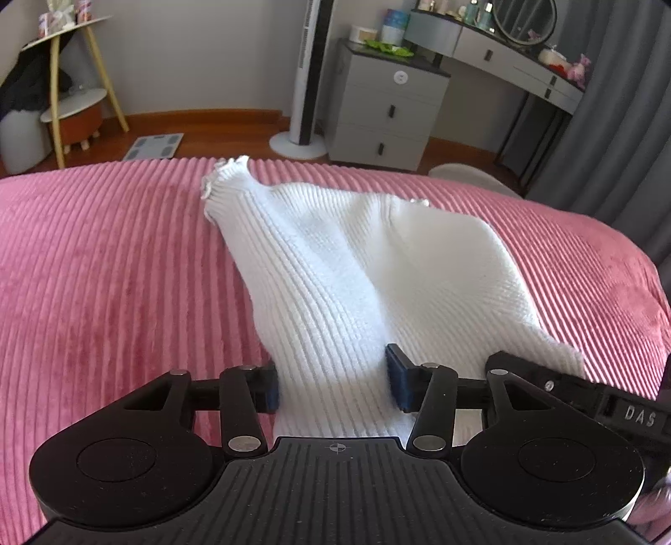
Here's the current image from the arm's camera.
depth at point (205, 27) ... 101.6 centimetres
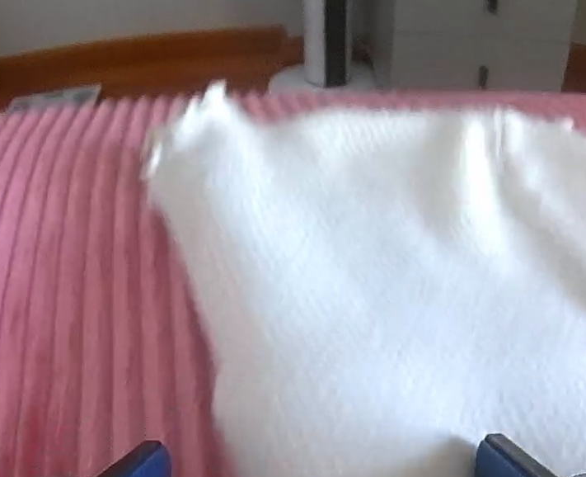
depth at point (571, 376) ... 16.1 centimetres
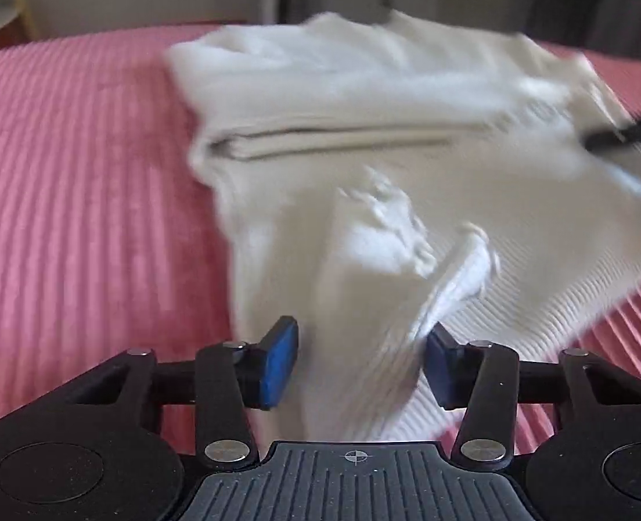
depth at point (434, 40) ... 37.7 centimetres
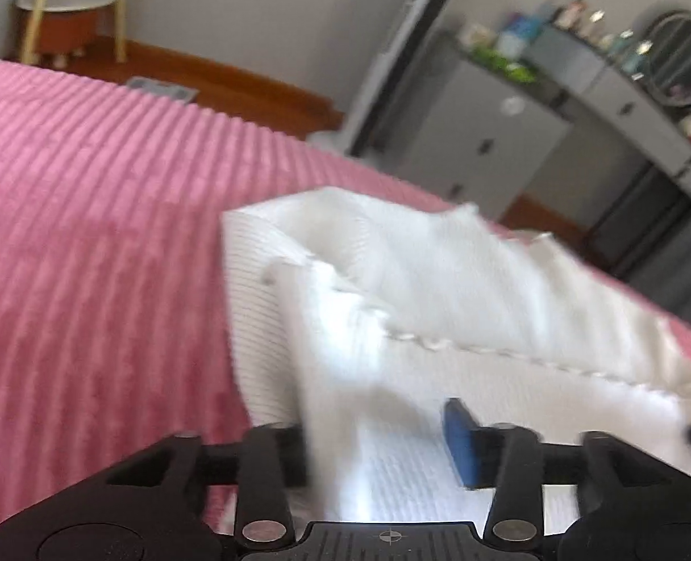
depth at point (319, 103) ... 152.9 centimetres
